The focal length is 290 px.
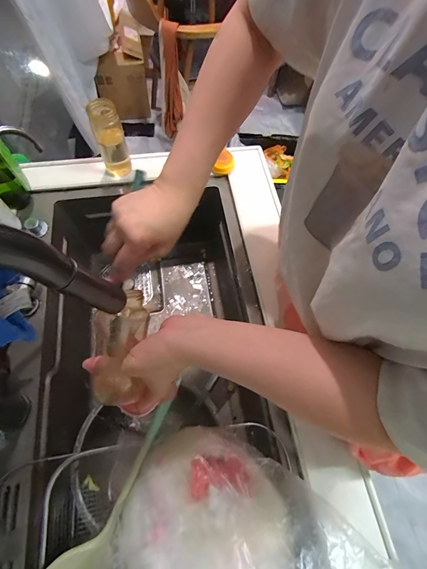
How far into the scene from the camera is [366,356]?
267 mm

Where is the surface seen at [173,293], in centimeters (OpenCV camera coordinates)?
(-10.5, 2.2, 76.3)

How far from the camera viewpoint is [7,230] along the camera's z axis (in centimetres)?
18.0

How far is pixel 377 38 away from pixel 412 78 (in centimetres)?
4.4

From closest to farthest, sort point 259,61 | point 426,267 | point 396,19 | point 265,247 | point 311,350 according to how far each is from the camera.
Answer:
1. point 426,267
2. point 396,19
3. point 311,350
4. point 259,61
5. point 265,247

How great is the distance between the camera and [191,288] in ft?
2.539

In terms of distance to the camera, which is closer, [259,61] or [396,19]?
[396,19]

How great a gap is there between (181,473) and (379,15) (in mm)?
508

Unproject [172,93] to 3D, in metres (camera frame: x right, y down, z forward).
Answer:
(-0.201, -0.938, 1.416)

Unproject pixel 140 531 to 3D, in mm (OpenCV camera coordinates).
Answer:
(-90, 305, 360)

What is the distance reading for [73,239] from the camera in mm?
646

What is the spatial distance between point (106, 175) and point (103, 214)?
86mm

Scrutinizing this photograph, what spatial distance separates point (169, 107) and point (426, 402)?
1.651 meters

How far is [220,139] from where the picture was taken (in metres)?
0.353

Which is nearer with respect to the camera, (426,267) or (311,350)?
(426,267)

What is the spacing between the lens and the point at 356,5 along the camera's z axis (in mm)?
231

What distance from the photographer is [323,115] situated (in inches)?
8.98

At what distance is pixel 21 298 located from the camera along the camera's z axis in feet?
0.702

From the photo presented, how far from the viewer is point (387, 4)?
18.4 cm

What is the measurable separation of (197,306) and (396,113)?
61.7 centimetres

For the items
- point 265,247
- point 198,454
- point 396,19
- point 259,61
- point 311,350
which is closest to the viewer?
point 396,19

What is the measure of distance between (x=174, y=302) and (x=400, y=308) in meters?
0.618

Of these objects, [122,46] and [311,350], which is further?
[122,46]
